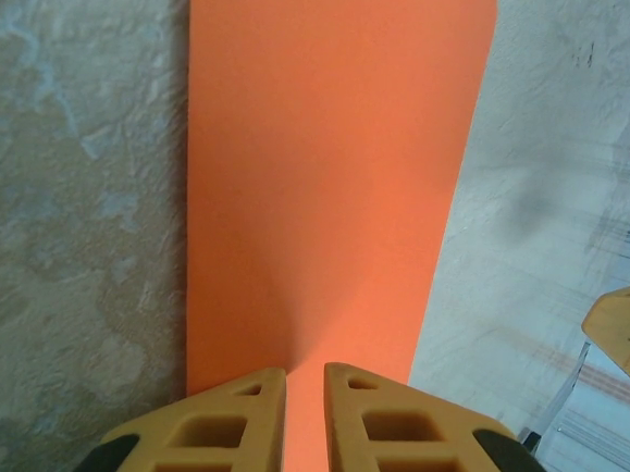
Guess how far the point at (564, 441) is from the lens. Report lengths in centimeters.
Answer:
The estimated depth of the point at (564, 441) from the camera is 69.4 centimeters.
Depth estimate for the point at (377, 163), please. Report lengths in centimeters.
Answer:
Along the camera's viewing axis, the point at (377, 163) is 10.3 centimeters out.
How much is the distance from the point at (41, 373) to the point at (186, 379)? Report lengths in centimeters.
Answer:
Between the point at (41, 373) and the point at (186, 379), the distance is 2.7 centimeters.
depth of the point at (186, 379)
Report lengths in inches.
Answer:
The distance between the lens and the point at (186, 379) is 3.2 inches.
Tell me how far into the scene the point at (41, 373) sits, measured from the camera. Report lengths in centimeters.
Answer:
In this image, the depth of the point at (41, 373) is roughly 6.1 centimeters.
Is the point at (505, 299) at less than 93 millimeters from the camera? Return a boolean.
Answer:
False
